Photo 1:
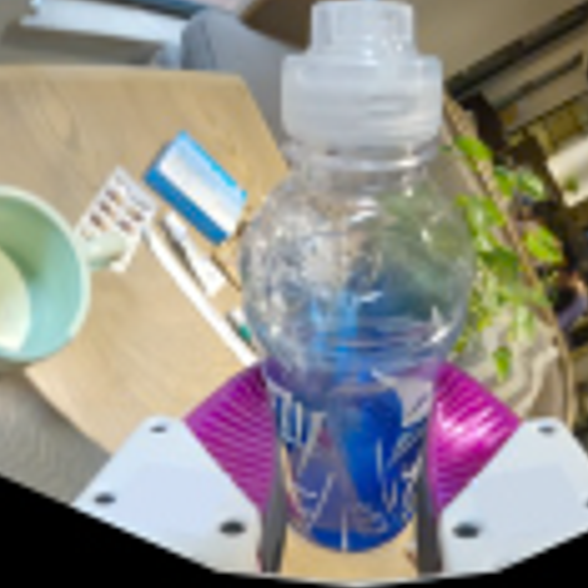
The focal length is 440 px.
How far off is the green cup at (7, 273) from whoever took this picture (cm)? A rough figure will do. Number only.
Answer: 26
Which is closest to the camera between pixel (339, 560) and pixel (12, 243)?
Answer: pixel (12, 243)
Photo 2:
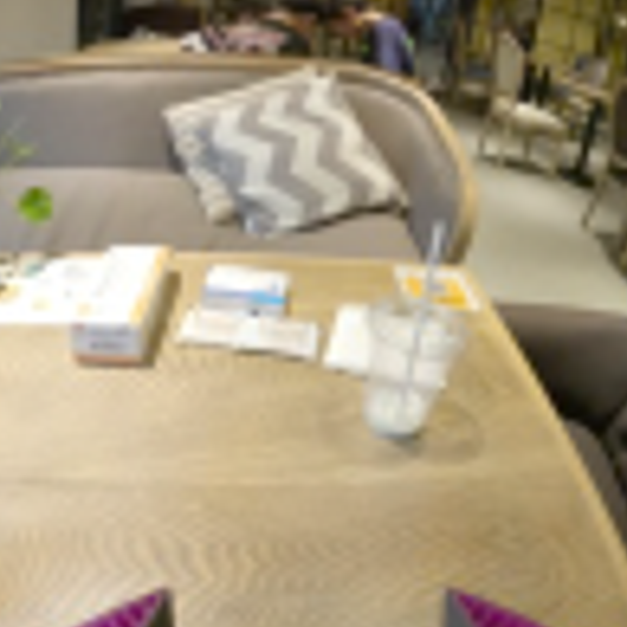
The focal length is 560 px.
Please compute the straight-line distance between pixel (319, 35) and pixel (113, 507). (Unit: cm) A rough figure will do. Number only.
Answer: 229
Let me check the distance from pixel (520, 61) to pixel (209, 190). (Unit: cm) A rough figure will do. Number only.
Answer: 310
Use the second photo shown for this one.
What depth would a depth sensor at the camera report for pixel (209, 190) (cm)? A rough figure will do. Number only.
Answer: 138
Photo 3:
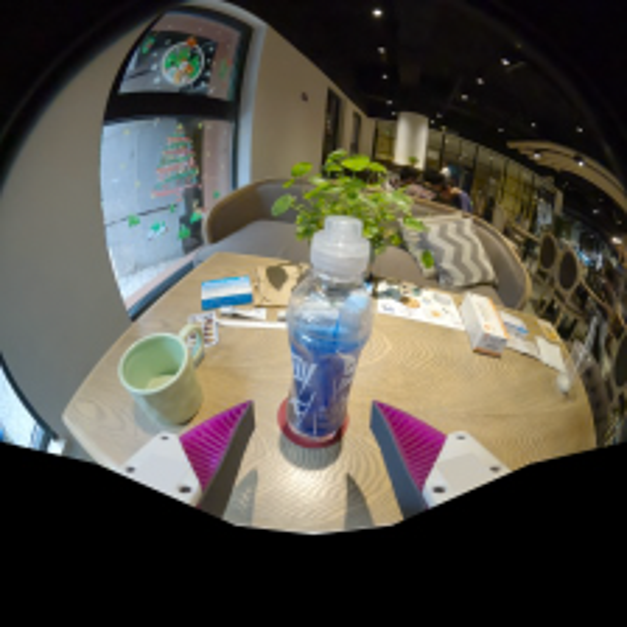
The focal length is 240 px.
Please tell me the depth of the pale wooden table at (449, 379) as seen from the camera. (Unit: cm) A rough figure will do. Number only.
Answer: 36
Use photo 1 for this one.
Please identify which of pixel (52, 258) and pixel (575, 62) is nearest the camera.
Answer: pixel (52, 258)
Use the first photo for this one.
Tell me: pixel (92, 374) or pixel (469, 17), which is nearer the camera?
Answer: pixel (92, 374)
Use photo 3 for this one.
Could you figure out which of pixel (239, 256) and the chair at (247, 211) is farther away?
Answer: chair at (247, 211)
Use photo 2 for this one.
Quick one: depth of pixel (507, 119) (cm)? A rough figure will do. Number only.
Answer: 354
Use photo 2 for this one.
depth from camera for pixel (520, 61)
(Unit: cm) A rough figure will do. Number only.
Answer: 351
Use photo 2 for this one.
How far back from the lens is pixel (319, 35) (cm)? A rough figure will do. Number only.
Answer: 224
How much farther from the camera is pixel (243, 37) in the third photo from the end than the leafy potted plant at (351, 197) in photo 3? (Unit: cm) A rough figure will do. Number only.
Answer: 57
